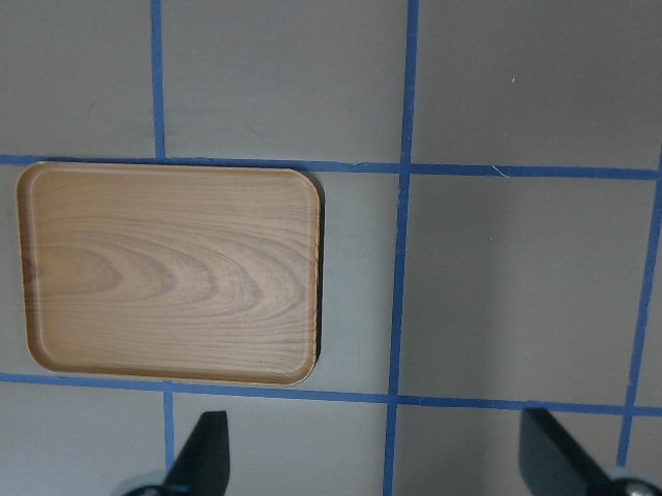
[request] How far would my fingertips travel in a straight line to get to the wooden tray at (167, 271), in centimetres?
[reply] 38.2
